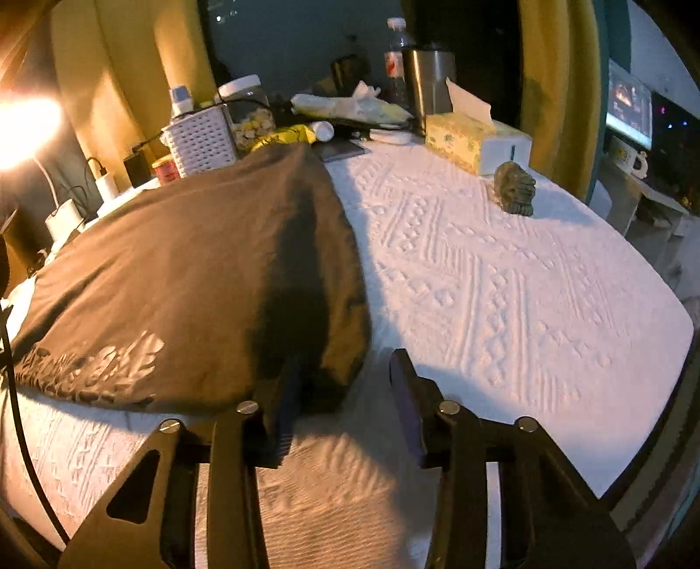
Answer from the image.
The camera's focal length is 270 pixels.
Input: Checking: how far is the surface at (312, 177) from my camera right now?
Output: 0.264 m.
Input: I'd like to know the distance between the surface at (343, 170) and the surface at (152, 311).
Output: 0.255 m.
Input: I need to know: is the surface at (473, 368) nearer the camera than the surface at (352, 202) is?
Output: Yes.
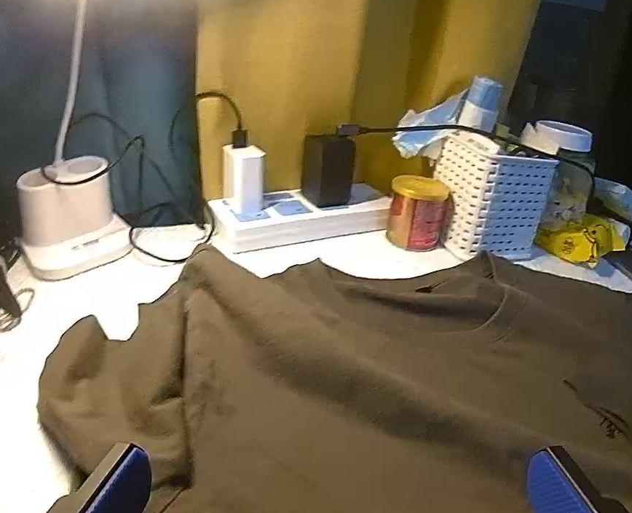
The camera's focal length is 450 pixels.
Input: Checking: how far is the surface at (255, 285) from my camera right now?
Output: 0.293 m.
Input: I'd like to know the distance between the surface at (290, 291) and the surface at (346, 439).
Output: 0.140 m.
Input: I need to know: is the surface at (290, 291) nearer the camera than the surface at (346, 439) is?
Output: No.
